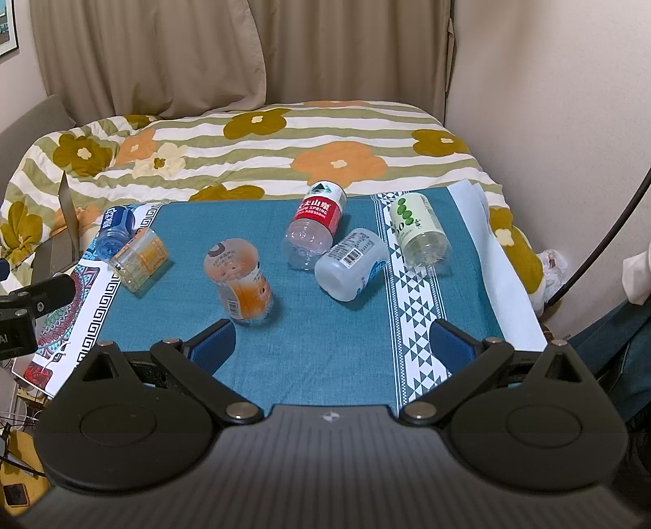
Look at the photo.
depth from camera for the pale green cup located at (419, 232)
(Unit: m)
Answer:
0.356m.
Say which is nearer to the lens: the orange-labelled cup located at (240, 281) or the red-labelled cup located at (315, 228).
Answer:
The orange-labelled cup.
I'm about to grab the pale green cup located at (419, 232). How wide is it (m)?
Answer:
0.059m.
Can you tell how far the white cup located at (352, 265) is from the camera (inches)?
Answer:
12.9in.
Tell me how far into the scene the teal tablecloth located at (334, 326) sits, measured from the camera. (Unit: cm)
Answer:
33.9cm.
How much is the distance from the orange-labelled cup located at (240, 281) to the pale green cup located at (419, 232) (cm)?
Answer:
21.4cm.
